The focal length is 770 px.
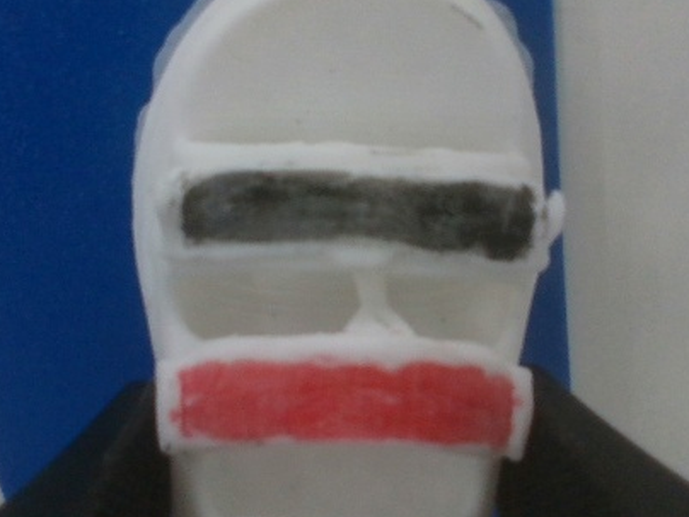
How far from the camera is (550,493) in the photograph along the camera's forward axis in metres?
0.10

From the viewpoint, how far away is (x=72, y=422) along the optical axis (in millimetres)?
152

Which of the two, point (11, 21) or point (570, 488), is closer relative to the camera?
point (570, 488)

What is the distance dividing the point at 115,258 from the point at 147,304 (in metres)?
0.02

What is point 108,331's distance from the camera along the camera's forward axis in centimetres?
14.7

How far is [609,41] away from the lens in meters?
0.13

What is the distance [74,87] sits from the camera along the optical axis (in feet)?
0.42

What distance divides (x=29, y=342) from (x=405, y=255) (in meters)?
0.09

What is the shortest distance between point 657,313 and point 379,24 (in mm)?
88

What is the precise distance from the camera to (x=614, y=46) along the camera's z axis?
12.8cm

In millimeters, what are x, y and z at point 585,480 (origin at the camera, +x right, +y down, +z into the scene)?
(27, 25, 89)

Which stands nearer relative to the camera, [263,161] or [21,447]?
[263,161]

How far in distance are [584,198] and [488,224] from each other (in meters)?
0.05

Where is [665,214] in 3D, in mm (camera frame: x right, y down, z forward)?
(58, -8, 141)

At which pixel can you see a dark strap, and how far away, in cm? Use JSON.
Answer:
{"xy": [355, 214], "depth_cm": 8.9}

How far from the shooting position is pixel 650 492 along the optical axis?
83 mm

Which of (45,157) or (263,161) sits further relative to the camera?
(45,157)

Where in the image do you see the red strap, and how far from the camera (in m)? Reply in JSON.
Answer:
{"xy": [343, 403], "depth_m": 0.087}

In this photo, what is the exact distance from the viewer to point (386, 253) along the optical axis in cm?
9.0
